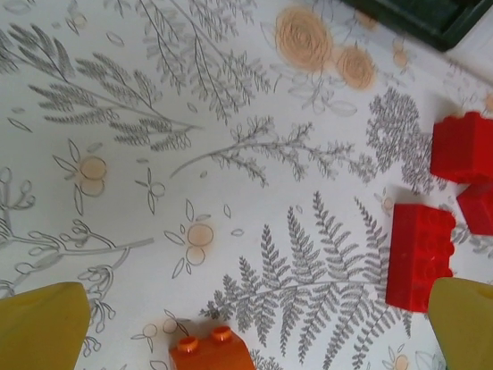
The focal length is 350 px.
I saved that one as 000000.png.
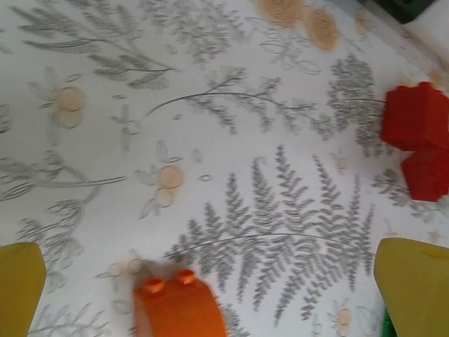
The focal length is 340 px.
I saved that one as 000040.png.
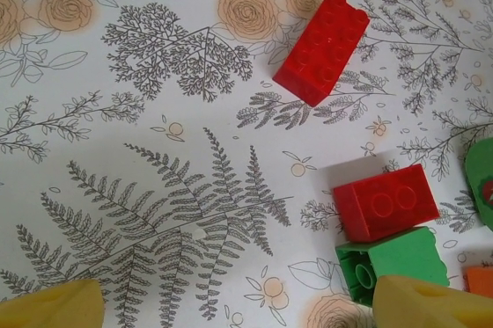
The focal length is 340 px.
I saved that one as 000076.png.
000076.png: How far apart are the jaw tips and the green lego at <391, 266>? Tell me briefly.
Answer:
Looks like 11 cm.
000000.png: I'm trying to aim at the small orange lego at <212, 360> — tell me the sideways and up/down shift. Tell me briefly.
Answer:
2 cm left and 7 cm down, roughly.
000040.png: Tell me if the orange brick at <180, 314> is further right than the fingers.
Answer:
No
